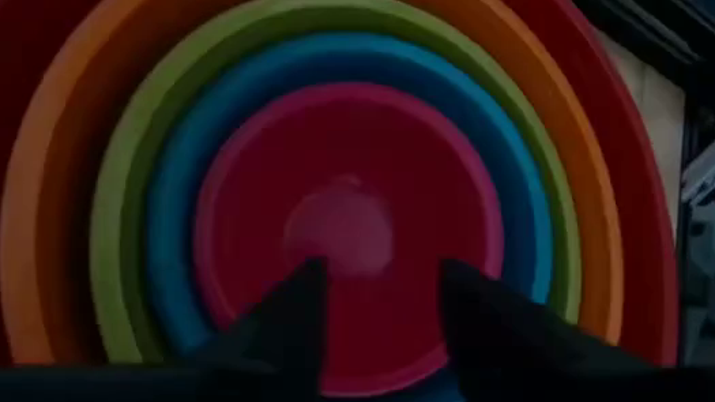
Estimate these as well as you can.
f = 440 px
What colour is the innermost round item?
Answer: The innermost round item is pink.
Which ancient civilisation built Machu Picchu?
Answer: The Inca
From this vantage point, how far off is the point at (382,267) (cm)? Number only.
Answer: 16.8
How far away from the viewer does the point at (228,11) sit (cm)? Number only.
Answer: 13.8
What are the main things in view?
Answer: Nested bowls, dark gripper fingers
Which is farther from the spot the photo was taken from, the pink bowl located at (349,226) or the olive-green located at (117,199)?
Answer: pink bowl
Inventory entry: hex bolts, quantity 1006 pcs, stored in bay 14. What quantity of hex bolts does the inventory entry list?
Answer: 1006 pcs
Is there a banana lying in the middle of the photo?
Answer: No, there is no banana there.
